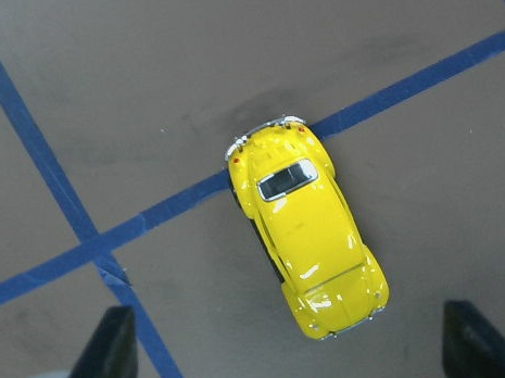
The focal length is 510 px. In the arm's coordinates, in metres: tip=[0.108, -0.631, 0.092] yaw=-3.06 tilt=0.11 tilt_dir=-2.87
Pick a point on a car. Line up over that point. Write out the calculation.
Car: at (283, 186)
Spot straight below the gripper: (252, 232)
Offset right in the image: about 0.010 m
Offset up in the image: about 0.029 m
Image right, in the arm's axes = (cos(yaw), sin(yaw)) = (cos(-3.06), sin(-3.06)) = (-0.997, -0.082)
Image up, in the arm's axes = (-sin(yaw), cos(yaw)) = (0.082, -0.997)
Move = offset right * image right + offset up * image up = 0.010 * (-0.997, -0.082) + 0.029 * (0.082, -0.997) = (-0.008, -0.030) m
Target = tip + move = (0.108, -0.631) + (-0.008, -0.030) = (0.100, -0.661) m
Length of the move = sqrt((-0.008)^2 + (-0.030)^2) = 0.031 m
Lined up before moving (within 0.02 m)? 0.031 >= 0.02, so no
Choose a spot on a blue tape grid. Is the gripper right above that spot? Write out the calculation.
Blue tape grid: at (100, 243)
Spot straight below the gripper: (252, 232)
Offset right in the image: about -0.074 m
Offset up in the image: about -0.002 m
Image right, in the arm's axes = (cos(yaw), sin(yaw)) = (cos(-3.06), sin(-3.06)) = (-0.997, -0.082)
Image up, in the arm's axes = (-sin(yaw), cos(yaw)) = (0.082, -0.997)
Move = offset right * image right + offset up * image up = -0.074 * (-0.997, -0.082) + (-0.002) * (0.082, -0.997) = (0.074, 0.008) m
Target = tip + move = (0.108, -0.631) + (0.074, 0.008) = (0.182, -0.623) m
Length of the move = sqrt(0.074^2 + 0.008^2) = 0.074 m
Lined up (within 0.02 m)? 0.074 >= 0.02, so no
